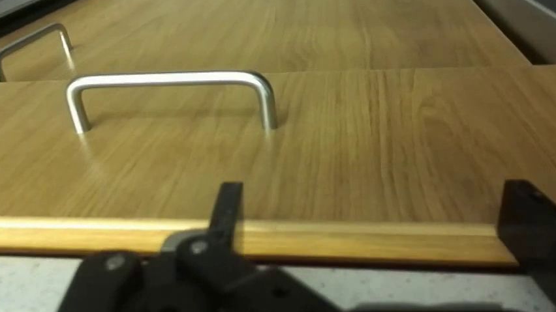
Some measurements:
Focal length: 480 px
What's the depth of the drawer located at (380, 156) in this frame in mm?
208mm
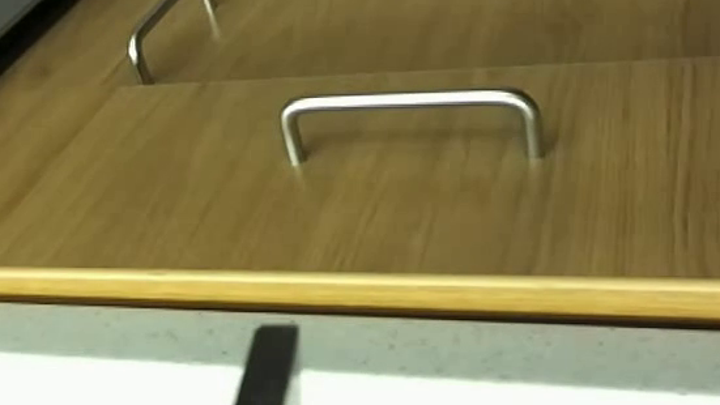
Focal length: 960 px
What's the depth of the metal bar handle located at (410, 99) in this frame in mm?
391mm
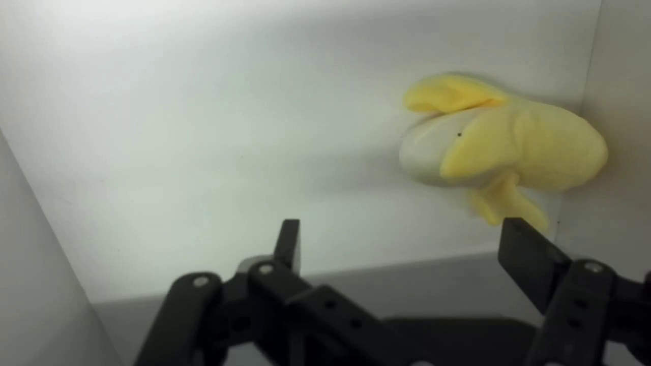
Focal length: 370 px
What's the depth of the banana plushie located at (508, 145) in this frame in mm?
196mm
